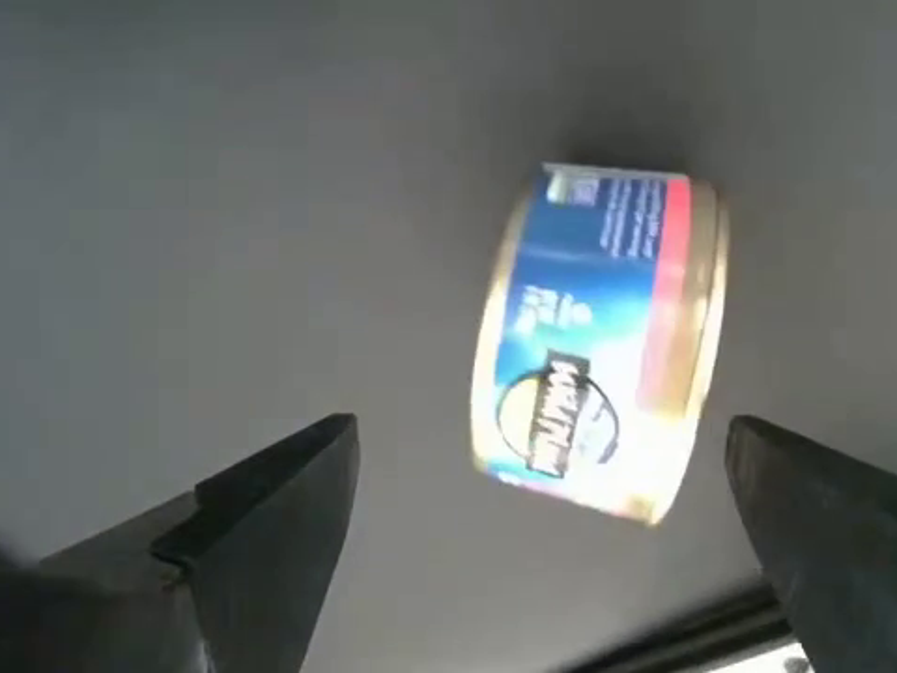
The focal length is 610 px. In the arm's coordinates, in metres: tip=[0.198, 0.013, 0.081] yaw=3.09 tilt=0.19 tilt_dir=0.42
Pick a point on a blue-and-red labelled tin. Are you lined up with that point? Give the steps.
Blue-and-red labelled tin: at (606, 296)
Going straight down, the gripper lands at: (555, 411)
Error right in the picture ≈ 0.008 m
Error up in the picture ≈ 0.022 m
Picture right, in the arm's axes = (cos(yaw), sin(yaw)) = (cos(3.09), sin(3.09)) = (-0.999, 0.052)
Picture up, in the arm's axes = (-sin(yaw), cos(yaw)) = (-0.052, -0.999)
Move = error right × picture right + error up × picture up = 0.008 × (-0.999, 0.052) + 0.022 × (-0.052, -0.999) = (-0.009, -0.022) m
Goal = tip + move = (0.198, 0.013) + (-0.009, -0.022) = (0.189, -0.009) m
Length of the move = √((-0.009)² + (-0.022)²) = 0.024 m
Lined up (within 0.02 m)? 0.024 ≥ 0.02, so no
